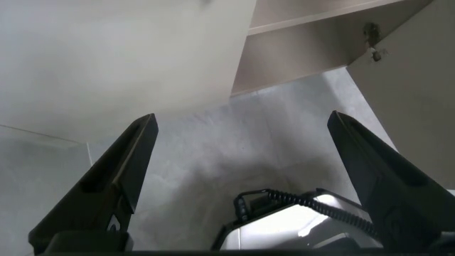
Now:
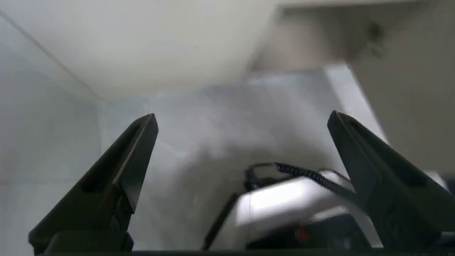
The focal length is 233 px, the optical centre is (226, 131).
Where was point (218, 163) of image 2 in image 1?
[212, 187]
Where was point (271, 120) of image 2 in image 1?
[267, 136]
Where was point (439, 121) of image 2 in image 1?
[452, 132]
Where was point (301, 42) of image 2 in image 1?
[291, 50]
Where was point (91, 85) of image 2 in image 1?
[64, 131]
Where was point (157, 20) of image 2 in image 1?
[105, 73]
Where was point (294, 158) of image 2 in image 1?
[294, 174]
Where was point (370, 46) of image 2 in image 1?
[368, 49]
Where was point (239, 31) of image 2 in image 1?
[206, 65]
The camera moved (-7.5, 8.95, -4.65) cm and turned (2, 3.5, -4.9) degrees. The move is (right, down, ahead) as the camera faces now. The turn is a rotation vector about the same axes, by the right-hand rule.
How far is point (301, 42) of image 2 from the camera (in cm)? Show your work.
In image 1: (291, 50)
Lens distortion: small
Corrected for the turn = (291, 50) rotated by (-2, -3.5, 4.9) degrees = (281, 65)
Disparity in y = 65 - 42 = 23 px
Pixels from centre = 65 - 131 = -66 px
Depth = (focal length * move down - pixels from centre * move ahead) / disparity = (233 * 8.95 - (-66) * (-4.65)) / 23 = (2085.35 - 306.9) / 23 = 1778.45 / 23 = 77.3 cm
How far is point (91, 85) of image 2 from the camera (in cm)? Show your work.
In image 1: (64, 131)
Lens distortion: small
Corrected for the turn = (64, 131) rotated by (-2, -3.5, 4.9) degrees = (42, 124)
Disparity in x = 42 - 91 = -49 px
Pixels from centre = 42 - 226 = -184 px
Depth = (focal length * move right - pixels from centre * move ahead) / disparity = (233 * (-7.5) - (-184) * (-4.65)) / (-49) = (-1747.5 - 855.6) / (-49) = -2603.1 / (-49) = 53.1 cm
